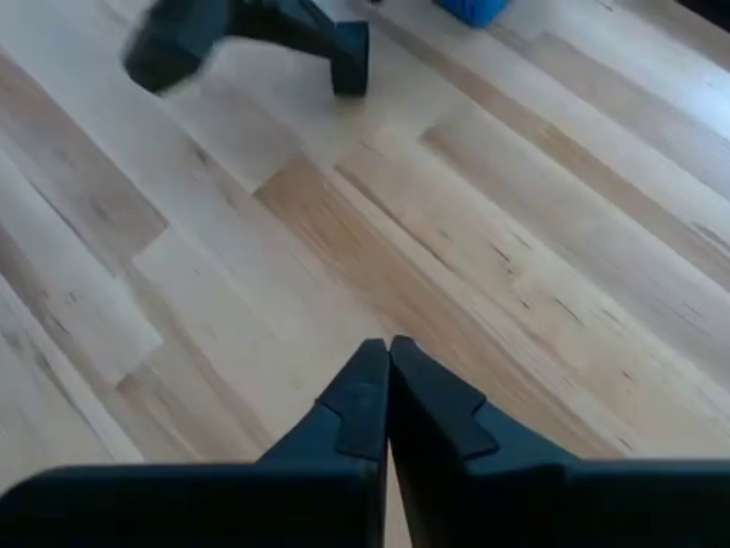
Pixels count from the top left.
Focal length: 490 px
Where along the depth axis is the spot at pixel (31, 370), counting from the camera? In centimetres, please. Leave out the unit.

25.0

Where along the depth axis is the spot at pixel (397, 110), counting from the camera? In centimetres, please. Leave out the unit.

29.6

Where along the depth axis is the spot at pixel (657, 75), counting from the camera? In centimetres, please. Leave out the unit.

29.9

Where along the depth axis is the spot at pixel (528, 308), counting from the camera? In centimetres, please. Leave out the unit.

25.7

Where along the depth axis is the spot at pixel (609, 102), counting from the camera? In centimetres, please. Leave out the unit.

29.4

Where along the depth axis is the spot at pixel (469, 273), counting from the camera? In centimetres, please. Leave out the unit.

26.3

